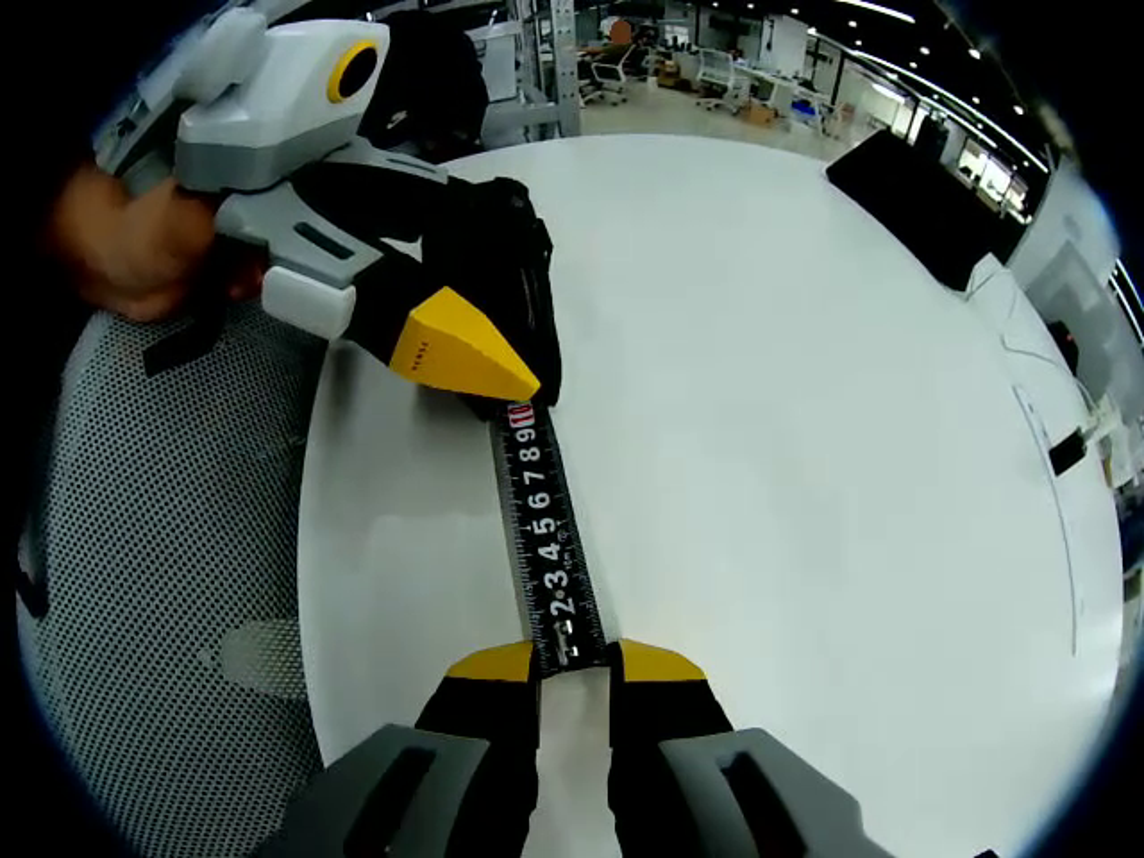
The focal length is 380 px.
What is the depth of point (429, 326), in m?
0.11
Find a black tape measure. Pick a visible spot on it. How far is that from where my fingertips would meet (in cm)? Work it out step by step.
Where the fingertips would meet: at (586, 626), depth ≈ 12.5 cm
Black tape measure: at (555, 585), depth ≈ 11.5 cm
Forward = object depth - fingertip depth = 11.5 - 12.5 = -1.0 cm
Right of the fingertips ≈ -1.1 cm
Down from the fingertips ≈ -2.0 cm
Distance = sqrt(forward^2 + right^2 + down^2) = sqrt((-1.0)^2 + (-1.1)^2 + (-2.0)^2) = 2.5 cm
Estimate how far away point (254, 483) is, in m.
0.15
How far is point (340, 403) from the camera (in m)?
0.18
